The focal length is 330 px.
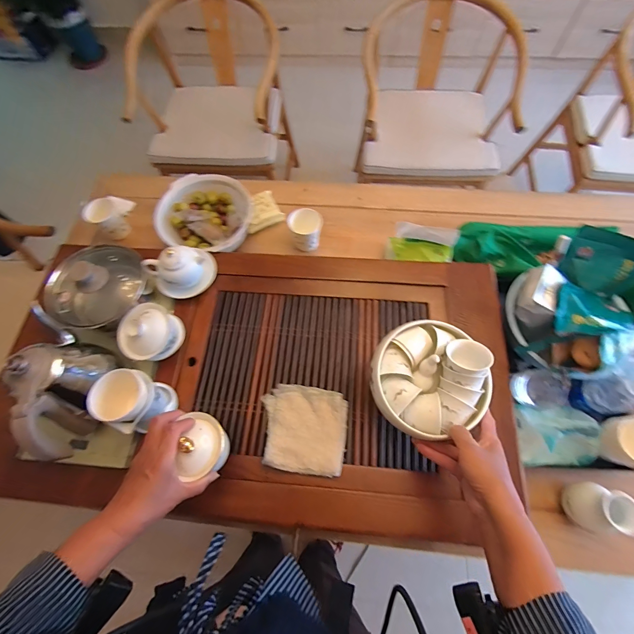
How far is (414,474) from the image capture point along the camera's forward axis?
51.7 centimetres

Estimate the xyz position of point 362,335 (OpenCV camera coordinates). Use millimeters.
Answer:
(85, 34, 610)

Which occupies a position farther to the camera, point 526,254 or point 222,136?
point 222,136

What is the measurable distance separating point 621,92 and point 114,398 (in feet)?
5.604

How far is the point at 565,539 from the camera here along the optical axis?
0.558 m

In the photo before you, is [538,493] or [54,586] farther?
[538,493]

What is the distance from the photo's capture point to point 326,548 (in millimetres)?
1127

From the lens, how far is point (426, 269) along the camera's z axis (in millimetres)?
662

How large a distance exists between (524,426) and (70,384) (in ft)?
2.382

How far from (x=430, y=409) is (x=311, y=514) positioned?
0.796 ft

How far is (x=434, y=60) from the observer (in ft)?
4.329

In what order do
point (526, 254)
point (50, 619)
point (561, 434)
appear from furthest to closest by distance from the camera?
1. point (526, 254)
2. point (561, 434)
3. point (50, 619)

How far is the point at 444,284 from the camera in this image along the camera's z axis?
642mm

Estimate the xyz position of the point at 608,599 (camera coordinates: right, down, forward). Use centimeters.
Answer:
(113.0, 109.5, 127.3)

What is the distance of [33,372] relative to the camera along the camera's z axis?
1.470 feet

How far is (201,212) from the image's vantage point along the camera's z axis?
0.759 meters

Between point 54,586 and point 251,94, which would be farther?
point 251,94

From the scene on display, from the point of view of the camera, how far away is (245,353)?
0.607m

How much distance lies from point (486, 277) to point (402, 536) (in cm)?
48.0

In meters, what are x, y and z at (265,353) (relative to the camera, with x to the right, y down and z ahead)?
(-0.095, 0.067, 0.605)

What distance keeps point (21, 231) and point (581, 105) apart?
2002 millimetres

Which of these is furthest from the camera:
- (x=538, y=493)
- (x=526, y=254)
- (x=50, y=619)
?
(x=526, y=254)

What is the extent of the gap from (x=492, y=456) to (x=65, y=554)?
18.81 inches
